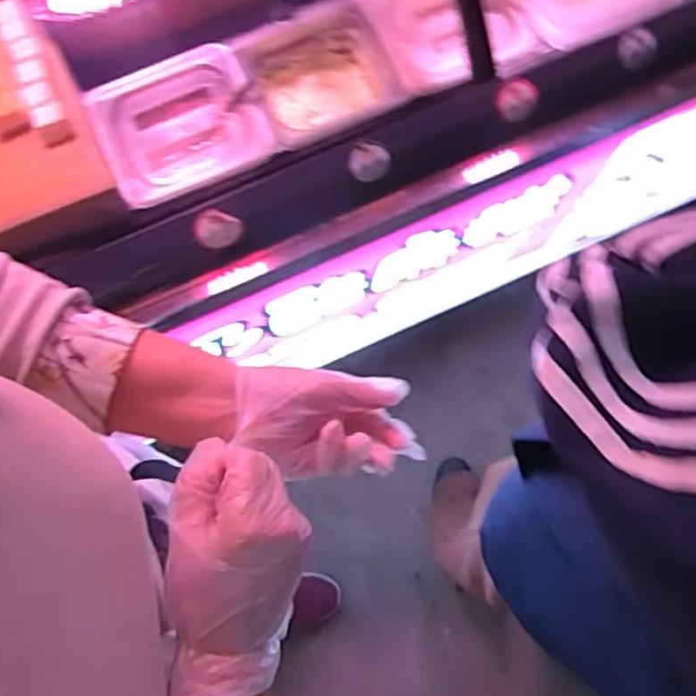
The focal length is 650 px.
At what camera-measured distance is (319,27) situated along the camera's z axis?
31.49 inches

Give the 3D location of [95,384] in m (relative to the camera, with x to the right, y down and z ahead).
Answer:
(-0.164, 0.024, 0.430)

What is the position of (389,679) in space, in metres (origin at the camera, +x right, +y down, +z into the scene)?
(0.099, 0.790, 1.553)

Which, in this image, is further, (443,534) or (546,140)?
(443,534)

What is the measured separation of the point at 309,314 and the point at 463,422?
703 mm

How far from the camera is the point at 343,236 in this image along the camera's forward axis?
2.563 feet

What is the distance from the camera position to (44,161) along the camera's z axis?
760 mm

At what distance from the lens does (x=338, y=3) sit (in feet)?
2.62

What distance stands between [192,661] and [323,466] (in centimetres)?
16.5

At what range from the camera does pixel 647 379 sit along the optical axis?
27.0 centimetres

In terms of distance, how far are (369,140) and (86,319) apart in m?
0.41

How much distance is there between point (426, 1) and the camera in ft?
2.67

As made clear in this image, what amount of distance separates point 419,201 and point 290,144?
0.17m

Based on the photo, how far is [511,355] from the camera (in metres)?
1.50

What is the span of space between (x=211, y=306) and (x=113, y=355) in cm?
34.5

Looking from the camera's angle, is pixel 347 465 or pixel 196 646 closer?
pixel 196 646

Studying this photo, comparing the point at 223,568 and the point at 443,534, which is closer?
the point at 223,568

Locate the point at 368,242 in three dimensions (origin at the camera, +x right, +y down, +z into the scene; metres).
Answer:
(0.026, -0.132, 0.817)

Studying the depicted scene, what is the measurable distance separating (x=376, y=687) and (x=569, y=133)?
1.33 m

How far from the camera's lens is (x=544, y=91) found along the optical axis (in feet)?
2.48

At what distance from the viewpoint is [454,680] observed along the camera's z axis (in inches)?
59.69

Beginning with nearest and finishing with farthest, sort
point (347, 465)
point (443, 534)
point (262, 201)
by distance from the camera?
1. point (347, 465)
2. point (262, 201)
3. point (443, 534)

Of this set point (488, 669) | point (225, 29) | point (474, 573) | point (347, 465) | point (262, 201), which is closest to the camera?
point (347, 465)
